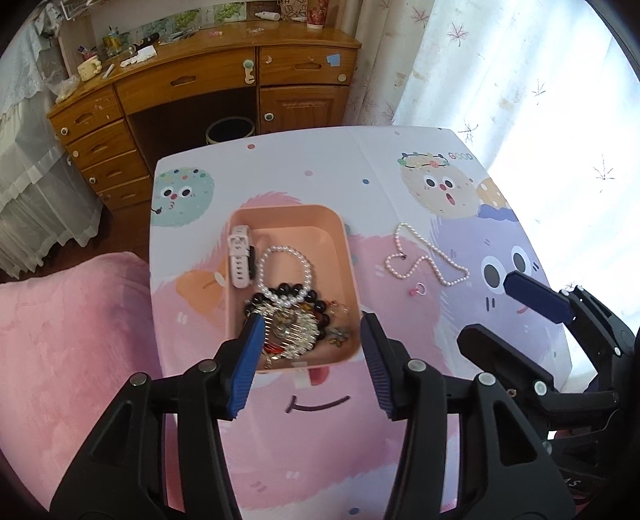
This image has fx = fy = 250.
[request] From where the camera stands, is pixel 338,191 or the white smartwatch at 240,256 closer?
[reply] the white smartwatch at 240,256
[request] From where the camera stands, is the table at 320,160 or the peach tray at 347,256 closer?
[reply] the peach tray
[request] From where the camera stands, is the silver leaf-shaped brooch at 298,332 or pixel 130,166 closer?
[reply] the silver leaf-shaped brooch at 298,332
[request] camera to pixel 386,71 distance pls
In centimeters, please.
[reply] 57.8 centimeters
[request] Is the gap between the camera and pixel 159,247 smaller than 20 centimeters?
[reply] nope
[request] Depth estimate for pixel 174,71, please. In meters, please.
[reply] 0.535 meters
